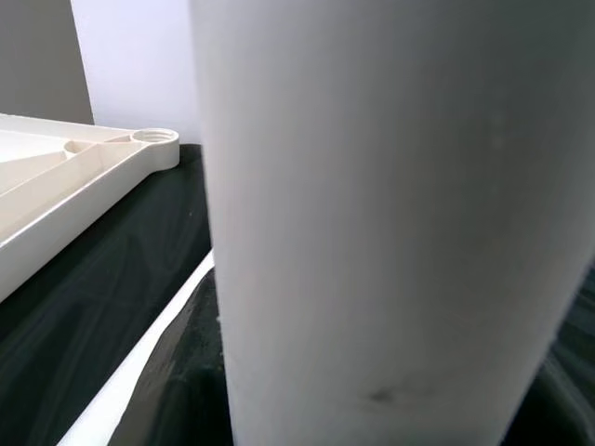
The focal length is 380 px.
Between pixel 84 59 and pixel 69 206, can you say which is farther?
pixel 84 59

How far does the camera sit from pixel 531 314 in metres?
0.060

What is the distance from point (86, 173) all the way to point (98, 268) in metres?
0.172

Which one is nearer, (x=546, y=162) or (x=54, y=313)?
(x=546, y=162)

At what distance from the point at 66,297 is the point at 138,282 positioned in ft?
0.167

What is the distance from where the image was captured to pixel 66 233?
33.2 centimetres

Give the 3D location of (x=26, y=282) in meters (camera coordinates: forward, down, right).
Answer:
(0.288, 0.049, -0.206)

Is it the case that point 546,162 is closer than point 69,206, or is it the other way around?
point 546,162

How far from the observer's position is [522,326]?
0.060 meters

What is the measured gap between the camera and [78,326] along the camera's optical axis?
25.4cm

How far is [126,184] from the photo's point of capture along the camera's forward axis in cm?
43.3

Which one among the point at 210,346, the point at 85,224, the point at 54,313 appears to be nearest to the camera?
the point at 210,346

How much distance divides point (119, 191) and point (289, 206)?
0.414m

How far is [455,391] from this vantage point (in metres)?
0.060

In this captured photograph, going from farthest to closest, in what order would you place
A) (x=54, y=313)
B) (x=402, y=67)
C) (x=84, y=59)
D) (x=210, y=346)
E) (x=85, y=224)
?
(x=84, y=59) > (x=85, y=224) > (x=54, y=313) > (x=210, y=346) > (x=402, y=67)

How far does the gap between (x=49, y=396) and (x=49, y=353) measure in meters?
0.035

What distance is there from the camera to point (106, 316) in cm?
26.7

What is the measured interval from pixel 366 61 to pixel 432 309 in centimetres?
3.4

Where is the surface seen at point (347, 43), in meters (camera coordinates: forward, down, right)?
(0.043, -0.020, 0.006)

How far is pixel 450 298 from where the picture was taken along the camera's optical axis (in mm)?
53

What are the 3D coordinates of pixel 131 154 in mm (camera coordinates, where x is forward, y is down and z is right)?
(465, -79, -203)

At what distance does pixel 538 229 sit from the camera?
5.3 centimetres

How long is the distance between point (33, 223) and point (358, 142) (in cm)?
33.3
